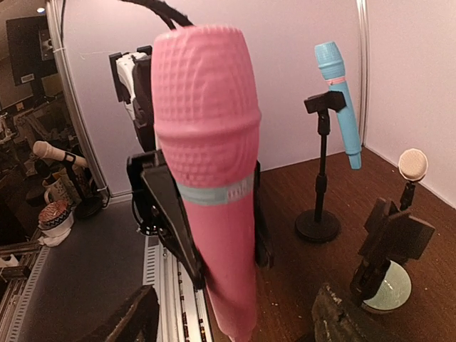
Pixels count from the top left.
Q1. If the pale ribbed disc at (412,165) and the pink microphone at (208,115) got mixed up and traded places, where would the pink microphone at (208,115) sit relative to the pale ribbed disc at (412,165) afterward, right or left?
A1. right

Q2. If a push sent the pink microphone at (208,115) sliding away from the pale ribbed disc at (412,165), which direction would it head from the camera's viewpoint, right or left?
A2. left

Q3. Would it be accurate to say the pink microphone at (208,115) is farther from the camera than the pale ribbed disc at (412,165)?
A3. no

